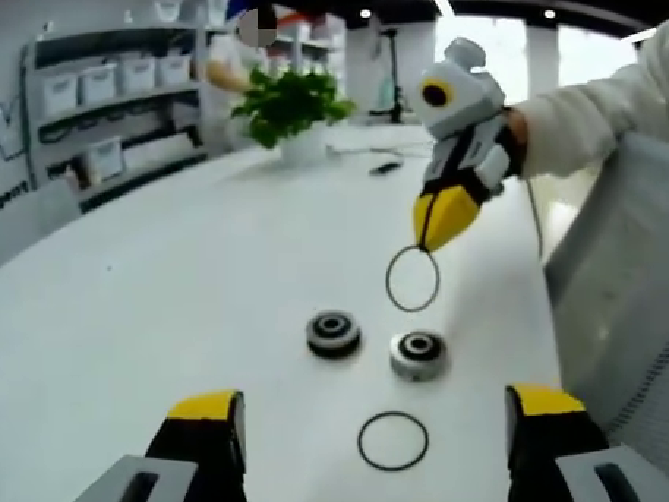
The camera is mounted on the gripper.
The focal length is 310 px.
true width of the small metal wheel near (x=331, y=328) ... 0.041 m
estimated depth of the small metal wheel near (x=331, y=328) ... 0.233 m
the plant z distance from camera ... 0.752 m
